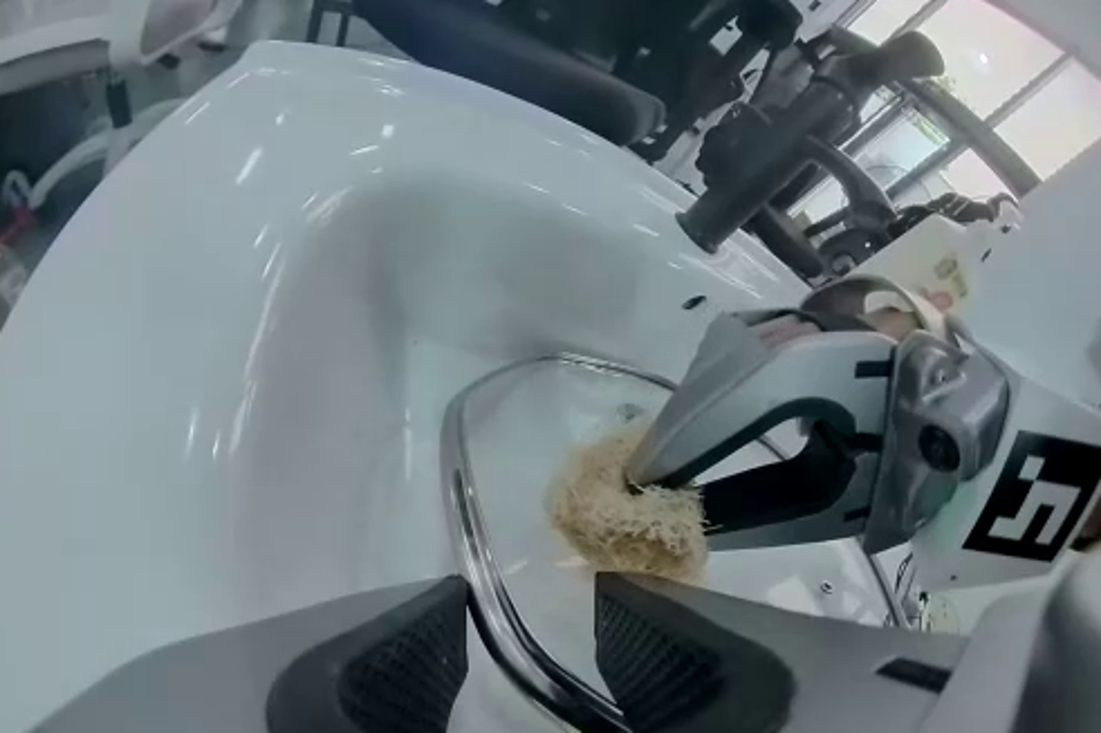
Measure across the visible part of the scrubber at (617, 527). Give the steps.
Actual size ~ 4.4 cm
Endpoints: (580, 553), (671, 491)
Apparent size = sqrt((671 - 580)**2 + (553 - 491)**2) = 110 px
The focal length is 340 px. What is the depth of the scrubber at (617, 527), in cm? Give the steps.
Distance from the camera = focal length * actual size / apparent size = 340 * 4.4 / 110 = 13.6 cm
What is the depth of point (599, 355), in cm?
27.4
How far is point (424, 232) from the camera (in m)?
0.17
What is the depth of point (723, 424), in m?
0.11
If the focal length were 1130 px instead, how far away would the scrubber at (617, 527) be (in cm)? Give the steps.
Distance from the camera = focal length * actual size / apparent size = 1130 * 4.4 / 110 = 45.2 cm
